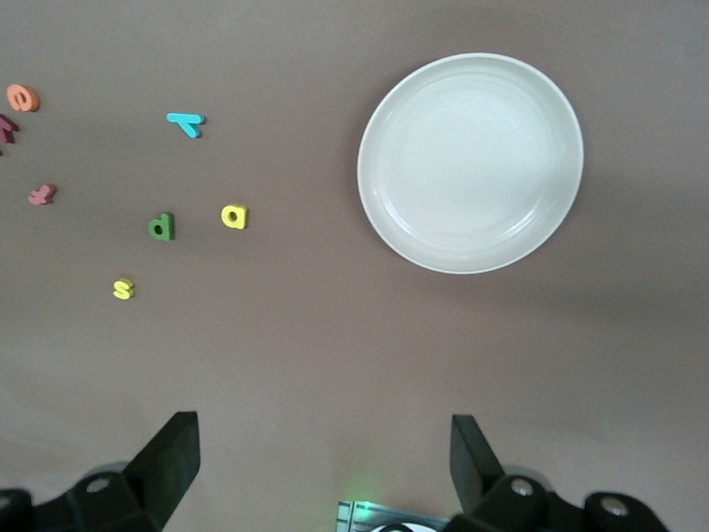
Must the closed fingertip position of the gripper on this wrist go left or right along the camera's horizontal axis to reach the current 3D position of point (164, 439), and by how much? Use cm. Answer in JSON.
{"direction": "left", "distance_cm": 4.7}

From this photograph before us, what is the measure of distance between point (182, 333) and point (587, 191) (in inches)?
19.09

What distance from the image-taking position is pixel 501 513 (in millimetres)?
95

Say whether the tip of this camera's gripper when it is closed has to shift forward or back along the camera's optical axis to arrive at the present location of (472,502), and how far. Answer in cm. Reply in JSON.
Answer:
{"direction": "back", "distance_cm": 4.4}

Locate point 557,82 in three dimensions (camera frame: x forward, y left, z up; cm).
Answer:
(36.7, -17.3, 16.0)

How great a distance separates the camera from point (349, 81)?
1.282 feet

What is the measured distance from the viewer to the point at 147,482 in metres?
0.113

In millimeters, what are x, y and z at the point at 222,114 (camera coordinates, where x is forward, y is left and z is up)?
(419, 133, 150)

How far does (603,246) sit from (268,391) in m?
0.425

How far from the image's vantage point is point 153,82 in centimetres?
41.6

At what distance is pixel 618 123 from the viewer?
373 millimetres

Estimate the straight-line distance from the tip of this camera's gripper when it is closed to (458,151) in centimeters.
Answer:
30.6

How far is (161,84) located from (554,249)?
16.58 inches

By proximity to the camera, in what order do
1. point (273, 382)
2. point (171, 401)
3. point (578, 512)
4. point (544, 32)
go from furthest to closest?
point (171, 401), point (273, 382), point (544, 32), point (578, 512)

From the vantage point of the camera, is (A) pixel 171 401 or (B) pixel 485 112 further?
(A) pixel 171 401

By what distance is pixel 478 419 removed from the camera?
0.528 m

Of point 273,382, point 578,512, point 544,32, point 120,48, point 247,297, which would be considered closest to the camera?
point 578,512

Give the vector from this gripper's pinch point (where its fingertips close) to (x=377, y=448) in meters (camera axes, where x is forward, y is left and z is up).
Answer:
(0.408, -0.037, -0.182)

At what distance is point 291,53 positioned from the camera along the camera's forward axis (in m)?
0.388

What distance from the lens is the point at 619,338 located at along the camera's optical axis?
17.95 inches

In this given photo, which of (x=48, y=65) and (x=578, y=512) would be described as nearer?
(x=578, y=512)

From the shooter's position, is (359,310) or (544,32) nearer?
(544,32)

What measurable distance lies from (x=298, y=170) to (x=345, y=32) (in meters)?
0.132

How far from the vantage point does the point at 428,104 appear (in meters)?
0.383

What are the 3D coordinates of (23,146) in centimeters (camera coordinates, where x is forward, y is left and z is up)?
(46.4, 36.4, 13.2)

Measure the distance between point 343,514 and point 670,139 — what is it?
0.626m

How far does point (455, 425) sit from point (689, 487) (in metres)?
0.573
